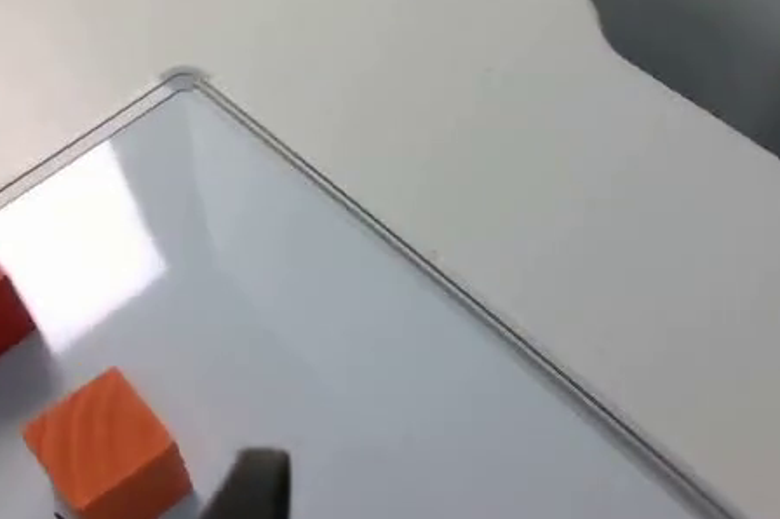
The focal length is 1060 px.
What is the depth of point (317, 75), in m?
0.658
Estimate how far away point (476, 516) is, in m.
0.482
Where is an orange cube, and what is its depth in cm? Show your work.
Position in the image: (108, 458)
Edges: (55, 496), (162, 424)
Apparent size = sqrt((162 - 55)**2 + (496 - 424)**2) = 129 px
Real size ~ 5.1 cm
Depth = focal length * real size / apparent size = 1060 * 5.1 / 129 = 41.9 cm
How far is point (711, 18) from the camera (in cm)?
67.9
